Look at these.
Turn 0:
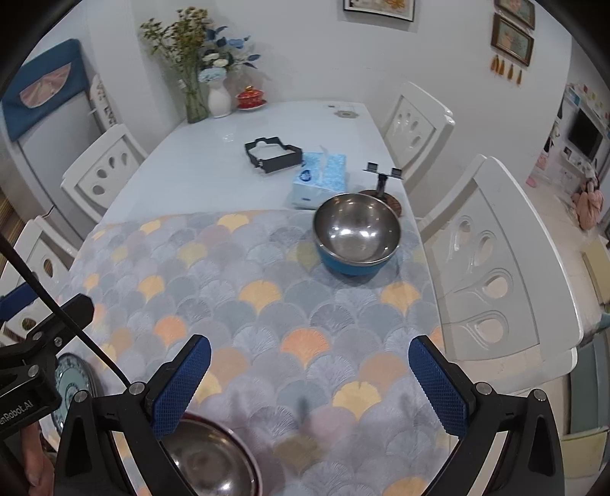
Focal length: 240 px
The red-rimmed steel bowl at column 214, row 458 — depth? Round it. ~7 inches
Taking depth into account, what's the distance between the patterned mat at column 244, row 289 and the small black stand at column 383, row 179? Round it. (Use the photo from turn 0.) ~12 inches
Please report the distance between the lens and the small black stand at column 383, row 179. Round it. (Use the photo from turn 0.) ~15 inches
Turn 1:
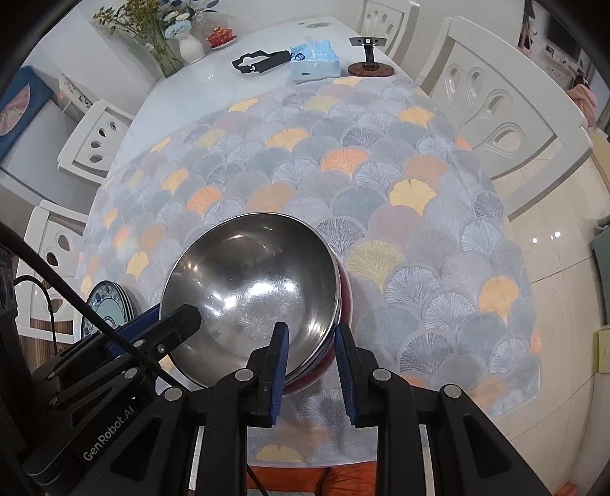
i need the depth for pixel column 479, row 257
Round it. ~8 inches
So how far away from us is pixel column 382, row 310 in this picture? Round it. ~8 inches
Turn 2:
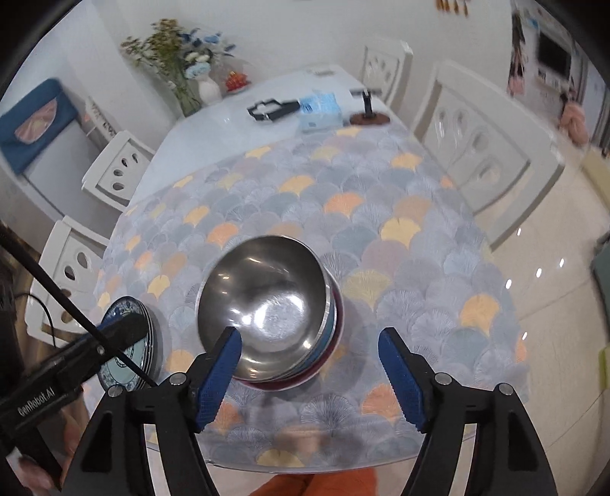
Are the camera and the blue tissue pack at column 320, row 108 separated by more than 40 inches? no
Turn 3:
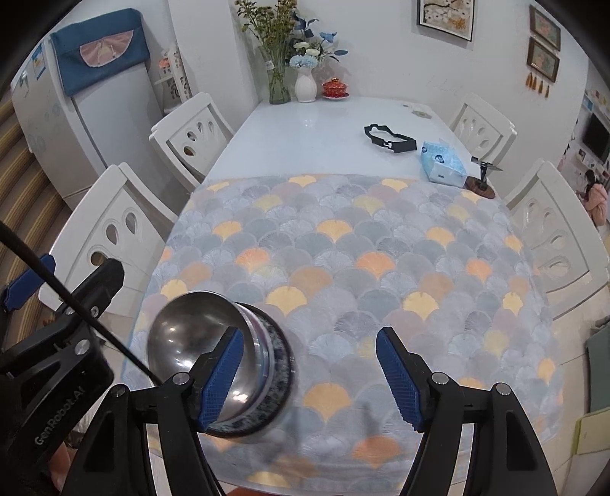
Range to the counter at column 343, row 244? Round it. ~15 inches
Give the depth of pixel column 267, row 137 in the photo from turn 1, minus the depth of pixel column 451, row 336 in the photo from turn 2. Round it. 3 inches
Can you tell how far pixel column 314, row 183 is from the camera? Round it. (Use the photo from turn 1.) ~10 inches
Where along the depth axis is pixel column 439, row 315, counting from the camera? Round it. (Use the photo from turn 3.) ~12 inches
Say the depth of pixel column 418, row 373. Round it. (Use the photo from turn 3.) ~3 inches
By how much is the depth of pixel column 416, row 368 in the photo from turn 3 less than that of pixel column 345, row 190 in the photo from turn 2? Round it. 10 inches
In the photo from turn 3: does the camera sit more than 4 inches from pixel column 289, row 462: yes
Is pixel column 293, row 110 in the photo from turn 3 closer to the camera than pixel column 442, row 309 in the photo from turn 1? no
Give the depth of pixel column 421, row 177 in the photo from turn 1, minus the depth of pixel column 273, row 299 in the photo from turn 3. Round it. -4 inches
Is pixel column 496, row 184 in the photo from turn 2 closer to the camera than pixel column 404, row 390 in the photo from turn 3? no
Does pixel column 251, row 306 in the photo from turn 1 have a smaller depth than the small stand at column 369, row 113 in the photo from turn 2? yes
